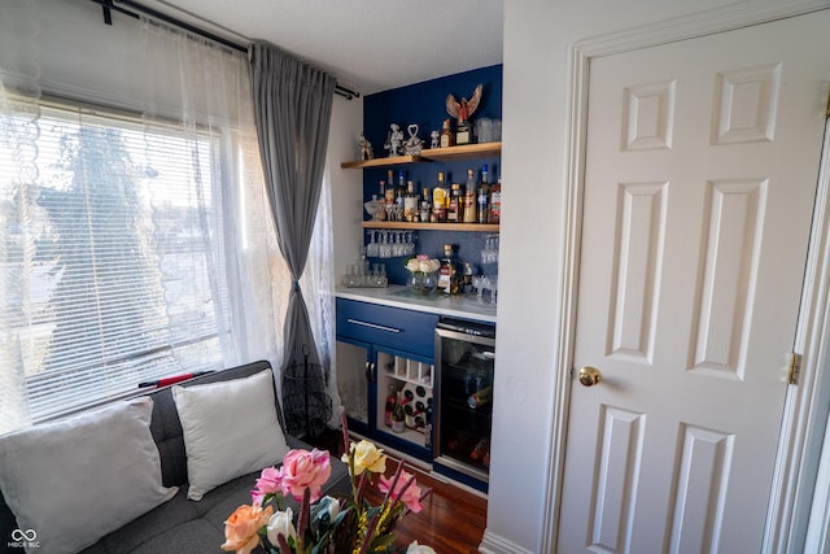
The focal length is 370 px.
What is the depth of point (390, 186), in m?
2.617
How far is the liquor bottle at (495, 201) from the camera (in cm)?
217.2
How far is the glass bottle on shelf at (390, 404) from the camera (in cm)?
254.7
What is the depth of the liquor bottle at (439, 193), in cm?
235.5
